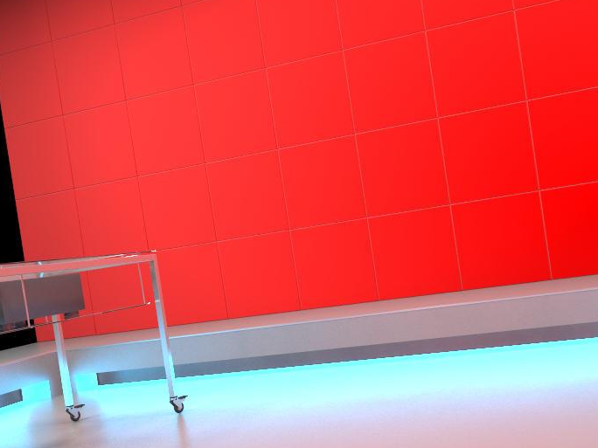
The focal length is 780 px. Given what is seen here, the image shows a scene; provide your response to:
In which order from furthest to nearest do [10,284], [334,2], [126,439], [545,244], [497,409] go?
1. [334,2]
2. [545,244]
3. [126,439]
4. [10,284]
5. [497,409]

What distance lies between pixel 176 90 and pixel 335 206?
4.27 feet

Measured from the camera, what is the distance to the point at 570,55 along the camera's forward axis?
417cm

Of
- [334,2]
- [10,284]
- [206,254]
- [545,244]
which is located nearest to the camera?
[10,284]

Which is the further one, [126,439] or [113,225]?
[113,225]

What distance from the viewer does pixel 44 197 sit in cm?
542

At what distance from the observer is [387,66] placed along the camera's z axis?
4533 millimetres

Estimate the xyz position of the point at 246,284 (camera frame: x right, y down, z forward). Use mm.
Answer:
(-326, 380, 4880)

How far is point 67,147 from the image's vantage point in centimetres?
534

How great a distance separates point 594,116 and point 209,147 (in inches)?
90.7

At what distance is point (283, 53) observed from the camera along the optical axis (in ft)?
15.6

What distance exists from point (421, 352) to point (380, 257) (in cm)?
84

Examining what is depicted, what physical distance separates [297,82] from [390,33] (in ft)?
2.05

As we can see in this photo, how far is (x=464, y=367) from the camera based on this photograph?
330 cm

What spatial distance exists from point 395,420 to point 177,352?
1.91 m

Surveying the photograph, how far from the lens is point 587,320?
3.39m

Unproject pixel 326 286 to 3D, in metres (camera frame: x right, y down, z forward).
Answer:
(0.17, 0.38, 4.69)

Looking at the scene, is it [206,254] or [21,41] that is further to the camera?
[21,41]

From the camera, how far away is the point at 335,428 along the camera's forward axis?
8.27ft

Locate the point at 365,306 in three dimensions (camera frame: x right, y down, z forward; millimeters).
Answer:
(372, 463, 4335)

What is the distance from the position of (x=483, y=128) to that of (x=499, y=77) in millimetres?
294

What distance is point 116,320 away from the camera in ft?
17.2

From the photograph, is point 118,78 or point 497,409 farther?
point 118,78
